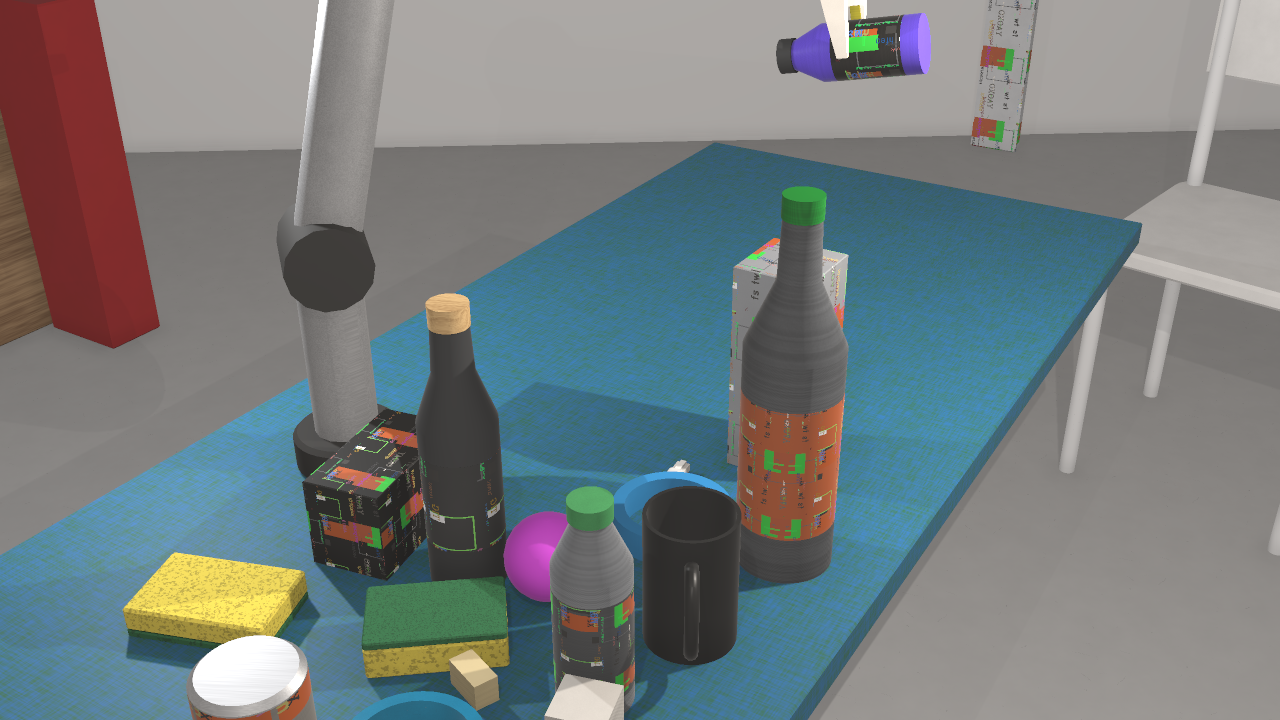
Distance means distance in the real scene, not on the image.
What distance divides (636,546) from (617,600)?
7.61 inches

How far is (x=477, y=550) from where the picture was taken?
0.954m

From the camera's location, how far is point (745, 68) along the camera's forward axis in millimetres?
4001

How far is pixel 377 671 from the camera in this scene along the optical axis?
0.888m

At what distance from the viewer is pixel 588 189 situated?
12.222 feet

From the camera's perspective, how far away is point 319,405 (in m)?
1.089

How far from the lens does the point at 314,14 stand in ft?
12.654

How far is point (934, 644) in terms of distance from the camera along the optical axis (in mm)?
1983

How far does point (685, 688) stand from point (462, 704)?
0.154 meters

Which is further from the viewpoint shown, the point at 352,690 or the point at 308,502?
the point at 308,502

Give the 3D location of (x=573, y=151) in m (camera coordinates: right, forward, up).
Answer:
(-0.208, 4.020, 0.651)

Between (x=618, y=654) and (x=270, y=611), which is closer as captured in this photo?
(x=618, y=654)

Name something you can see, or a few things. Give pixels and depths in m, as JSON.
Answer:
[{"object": "bottle", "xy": [593, 595], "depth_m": 0.803}]

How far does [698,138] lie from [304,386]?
2980 mm

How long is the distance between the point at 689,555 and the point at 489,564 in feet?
0.598

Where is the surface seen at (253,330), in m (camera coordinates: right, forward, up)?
(-0.881, 2.937, 0.067)

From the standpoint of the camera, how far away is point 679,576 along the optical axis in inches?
34.16

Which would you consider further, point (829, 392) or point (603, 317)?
point (603, 317)
